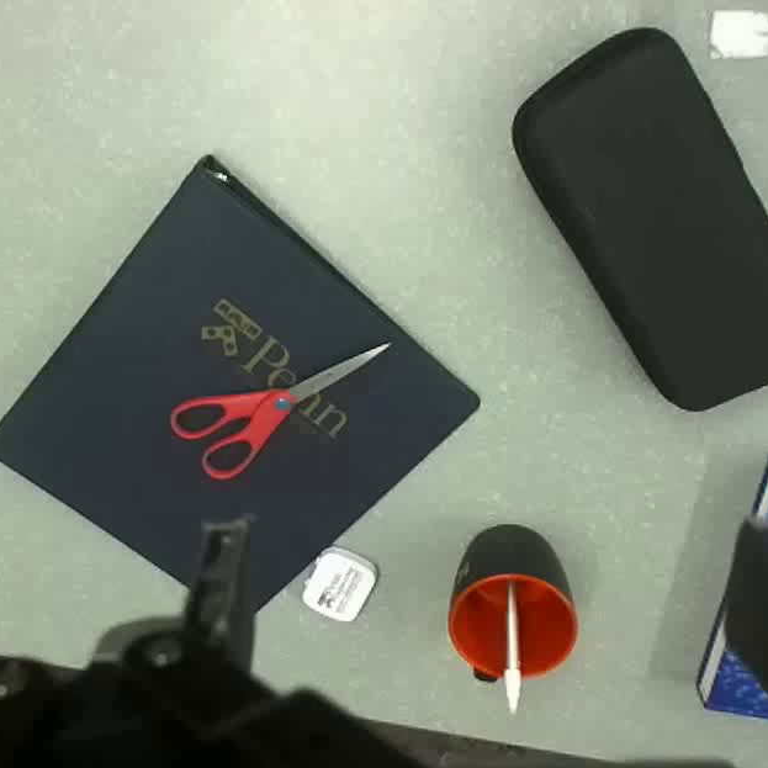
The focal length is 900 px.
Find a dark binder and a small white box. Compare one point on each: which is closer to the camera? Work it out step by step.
Dark binder: pixel (221, 310), depth ~ 64.4 cm
Small white box: pixel (339, 584), depth ~ 73.8 cm
Compare the depths: 64.4 < 73.8
Closer to the camera: dark binder
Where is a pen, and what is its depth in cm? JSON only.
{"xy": [512, 649], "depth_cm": 65.3}
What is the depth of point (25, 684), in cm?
10.7
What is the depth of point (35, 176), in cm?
64.3
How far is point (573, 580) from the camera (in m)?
0.711
